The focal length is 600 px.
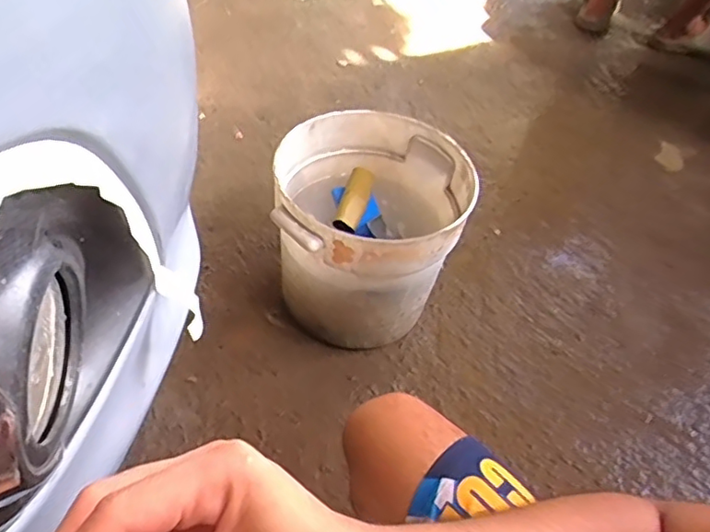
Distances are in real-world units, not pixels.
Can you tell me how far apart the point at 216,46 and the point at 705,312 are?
1353 mm

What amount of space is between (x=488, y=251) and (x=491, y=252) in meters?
0.011

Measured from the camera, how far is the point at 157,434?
2.931ft

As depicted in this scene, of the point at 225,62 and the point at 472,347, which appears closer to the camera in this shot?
the point at 472,347

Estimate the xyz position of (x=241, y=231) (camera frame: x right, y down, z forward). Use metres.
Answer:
(-0.228, -0.070, 1.189)

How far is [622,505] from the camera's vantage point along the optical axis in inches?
14.54

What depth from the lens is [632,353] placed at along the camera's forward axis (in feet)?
3.613

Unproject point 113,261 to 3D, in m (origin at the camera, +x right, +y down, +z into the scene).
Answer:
(-0.152, -0.003, 0.366)

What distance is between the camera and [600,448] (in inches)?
38.49

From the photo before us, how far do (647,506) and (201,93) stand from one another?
140.9 cm

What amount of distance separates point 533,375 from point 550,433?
0.343 ft

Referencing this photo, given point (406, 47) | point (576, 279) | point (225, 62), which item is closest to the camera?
point (576, 279)

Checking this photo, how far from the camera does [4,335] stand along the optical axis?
237 millimetres

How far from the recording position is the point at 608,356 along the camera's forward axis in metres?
1.091

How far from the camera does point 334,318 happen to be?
3.252 ft

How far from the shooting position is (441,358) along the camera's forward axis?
41.57 inches

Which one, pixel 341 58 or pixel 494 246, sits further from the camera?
pixel 341 58

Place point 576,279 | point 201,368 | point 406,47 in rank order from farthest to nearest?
point 406,47
point 576,279
point 201,368

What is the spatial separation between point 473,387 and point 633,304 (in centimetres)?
38.4

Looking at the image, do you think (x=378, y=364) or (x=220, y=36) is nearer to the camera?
(x=378, y=364)

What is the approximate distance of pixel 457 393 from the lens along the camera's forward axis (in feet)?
3.327

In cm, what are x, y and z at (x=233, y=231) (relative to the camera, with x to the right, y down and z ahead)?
(-24.5, -7.0, 118.8)

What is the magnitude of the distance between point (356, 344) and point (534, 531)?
0.711 metres
